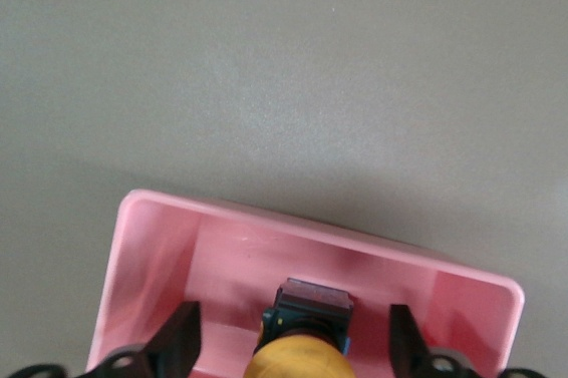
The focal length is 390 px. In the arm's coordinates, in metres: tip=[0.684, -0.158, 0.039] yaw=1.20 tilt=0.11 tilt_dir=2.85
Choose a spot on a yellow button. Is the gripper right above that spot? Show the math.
Yellow button: at (301, 369)
Spot straight below the gripper: (298, 319)
Gap right in the picture ≈ 0.004 m
Gap up in the picture ≈ -0.001 m
Picture right, in the arm's axes = (cos(yaw), sin(yaw)) = (cos(1.20), sin(1.20)) = (0.362, 0.932)
Picture up, in the arm's axes = (-sin(yaw), cos(yaw)) = (-0.932, 0.362)
Move = gap right × picture right + gap up × picture up = 0.004 × (0.362, 0.932) + (-0.001) × (-0.932, 0.362) = (0.002, 0.003) m
New position = tip + move = (0.684, -0.158) + (0.002, 0.003) = (0.686, -0.155) m
Distance to move = √(0.002² + 0.003²) = 0.004 m
Lined up (within 0.02 m)? 0.004 < 0.02, so yes
